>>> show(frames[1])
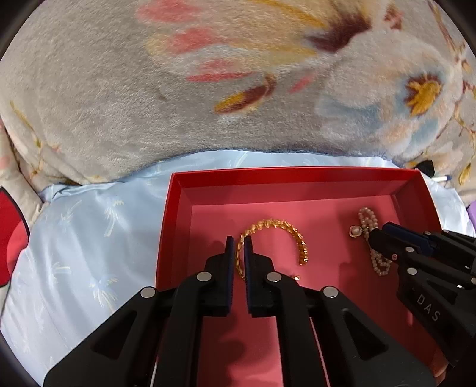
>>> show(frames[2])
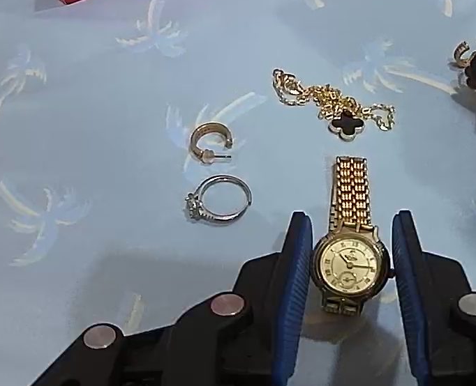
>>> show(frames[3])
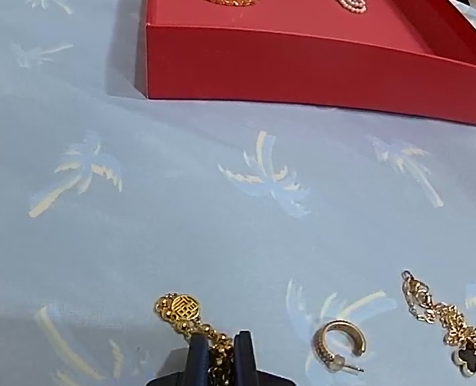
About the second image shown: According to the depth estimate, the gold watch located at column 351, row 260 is 0.111 m from the camera.
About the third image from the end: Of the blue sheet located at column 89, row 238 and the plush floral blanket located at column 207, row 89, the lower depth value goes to the plush floral blanket.
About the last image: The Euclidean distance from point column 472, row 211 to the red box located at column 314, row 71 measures 0.117 m.
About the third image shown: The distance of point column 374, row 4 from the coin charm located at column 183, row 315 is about 0.355 m.
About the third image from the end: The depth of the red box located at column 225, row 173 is 0.130 m.
